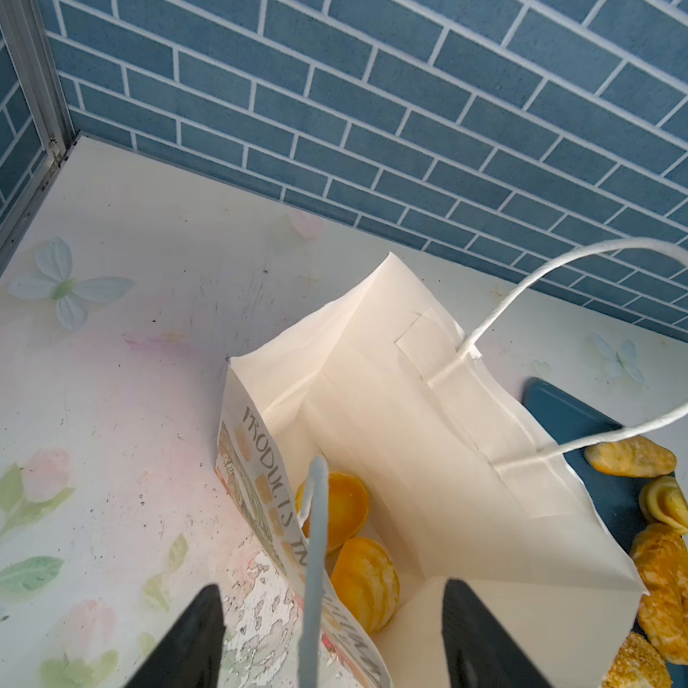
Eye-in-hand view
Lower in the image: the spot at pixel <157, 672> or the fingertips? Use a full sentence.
The spot at pixel <157, 672> is lower in the image.
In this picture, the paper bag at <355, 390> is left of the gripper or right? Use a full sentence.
To grasp the paper bag at <355, 390>, the jaws have to slide right.
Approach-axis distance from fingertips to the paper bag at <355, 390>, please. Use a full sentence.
Looking down the gripper's axis, the fingertips are behind the paper bag at <355, 390> by 20.4 cm.
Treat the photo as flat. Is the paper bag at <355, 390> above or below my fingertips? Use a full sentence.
In the photo, the paper bag at <355, 390> is above the fingertips.
